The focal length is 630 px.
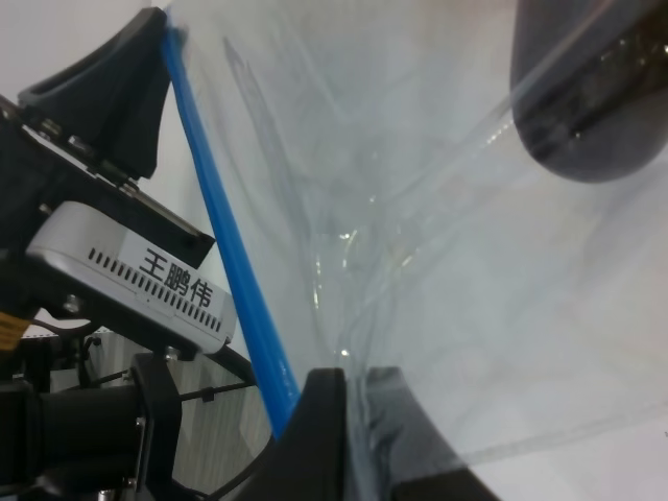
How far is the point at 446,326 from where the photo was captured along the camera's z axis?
27.7cm

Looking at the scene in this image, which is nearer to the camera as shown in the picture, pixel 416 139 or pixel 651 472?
pixel 651 472

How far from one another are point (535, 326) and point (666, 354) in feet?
0.153

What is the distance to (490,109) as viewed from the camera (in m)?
0.264

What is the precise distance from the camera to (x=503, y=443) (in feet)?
0.912

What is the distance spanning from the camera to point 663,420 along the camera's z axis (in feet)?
0.706

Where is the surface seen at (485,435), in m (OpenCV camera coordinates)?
(0.069, 0.082, 0.285)

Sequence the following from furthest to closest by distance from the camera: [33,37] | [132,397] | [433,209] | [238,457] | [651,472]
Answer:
1. [238,457]
2. [33,37]
3. [132,397]
4. [433,209]
5. [651,472]

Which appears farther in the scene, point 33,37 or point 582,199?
point 33,37

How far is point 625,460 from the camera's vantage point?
227mm

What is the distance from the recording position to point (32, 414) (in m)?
0.557

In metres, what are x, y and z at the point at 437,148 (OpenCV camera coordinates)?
(0.048, -0.048, 0.287)

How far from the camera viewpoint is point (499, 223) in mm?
261

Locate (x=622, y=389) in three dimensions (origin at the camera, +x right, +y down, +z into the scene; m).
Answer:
(0.105, 0.049, 0.229)

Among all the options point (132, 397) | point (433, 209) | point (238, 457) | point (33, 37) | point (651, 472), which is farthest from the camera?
point (238, 457)

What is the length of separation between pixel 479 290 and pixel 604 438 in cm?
7.3

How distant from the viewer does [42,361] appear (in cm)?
698.7

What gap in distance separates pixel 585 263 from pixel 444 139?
0.088 m

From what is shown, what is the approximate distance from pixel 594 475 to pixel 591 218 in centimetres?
9.7

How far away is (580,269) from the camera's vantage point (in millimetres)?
231

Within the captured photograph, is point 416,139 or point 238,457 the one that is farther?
point 238,457

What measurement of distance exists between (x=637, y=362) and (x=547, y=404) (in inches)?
1.76

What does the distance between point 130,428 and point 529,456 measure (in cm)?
44.1
